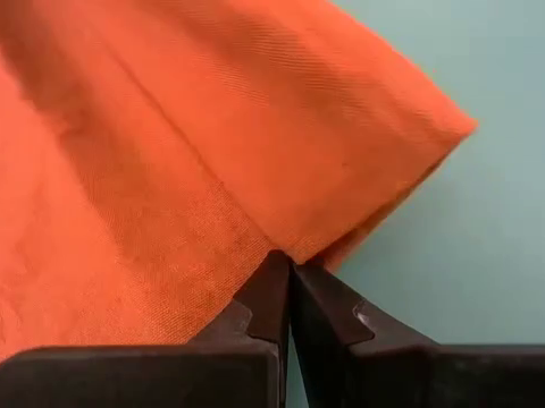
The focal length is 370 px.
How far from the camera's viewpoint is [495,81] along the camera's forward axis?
0.127 m

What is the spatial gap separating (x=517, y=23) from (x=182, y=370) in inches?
6.33

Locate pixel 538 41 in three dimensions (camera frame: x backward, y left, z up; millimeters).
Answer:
(-131, -92, 56)

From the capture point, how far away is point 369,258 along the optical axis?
0.356ft

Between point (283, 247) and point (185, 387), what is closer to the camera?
point (185, 387)

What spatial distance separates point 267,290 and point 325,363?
0.018 metres

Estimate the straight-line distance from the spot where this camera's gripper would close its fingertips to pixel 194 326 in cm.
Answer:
3.4

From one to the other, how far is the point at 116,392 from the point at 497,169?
11.9cm

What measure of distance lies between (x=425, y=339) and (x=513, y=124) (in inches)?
3.59

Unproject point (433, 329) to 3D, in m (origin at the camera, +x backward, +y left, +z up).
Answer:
(-0.100, -0.043, -0.034)

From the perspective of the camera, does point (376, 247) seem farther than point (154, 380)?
Yes

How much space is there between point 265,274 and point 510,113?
0.097m

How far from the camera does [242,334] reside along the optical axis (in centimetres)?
6.1

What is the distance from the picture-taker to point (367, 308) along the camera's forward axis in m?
0.071

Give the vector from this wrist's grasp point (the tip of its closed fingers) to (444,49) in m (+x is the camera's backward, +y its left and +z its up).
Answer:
(-0.024, -0.057, 0.075)

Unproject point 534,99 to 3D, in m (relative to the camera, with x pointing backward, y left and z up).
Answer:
(-0.123, -0.085, 0.034)

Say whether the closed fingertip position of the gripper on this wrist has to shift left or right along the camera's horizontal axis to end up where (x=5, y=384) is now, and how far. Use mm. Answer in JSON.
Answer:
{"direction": "left", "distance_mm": 31}

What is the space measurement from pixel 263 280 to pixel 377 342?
0.033m

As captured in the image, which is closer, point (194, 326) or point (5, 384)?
point (5, 384)

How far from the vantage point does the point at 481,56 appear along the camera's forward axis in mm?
131

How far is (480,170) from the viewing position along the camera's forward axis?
115 mm

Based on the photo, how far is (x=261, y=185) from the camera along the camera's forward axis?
0.395 feet

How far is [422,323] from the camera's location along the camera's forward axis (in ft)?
0.330

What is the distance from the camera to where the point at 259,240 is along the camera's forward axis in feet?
0.386
